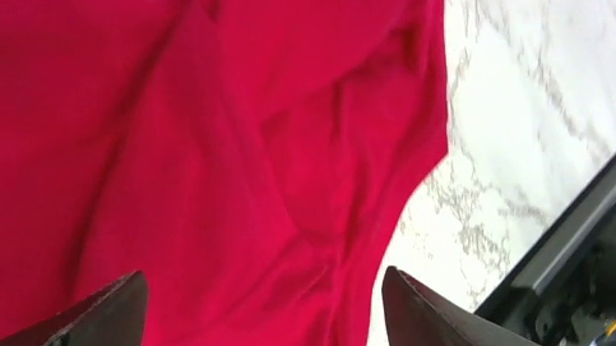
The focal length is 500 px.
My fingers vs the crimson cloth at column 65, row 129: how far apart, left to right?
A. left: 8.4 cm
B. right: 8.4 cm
A.

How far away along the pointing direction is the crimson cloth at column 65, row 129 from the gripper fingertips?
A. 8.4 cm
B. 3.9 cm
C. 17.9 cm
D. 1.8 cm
A.

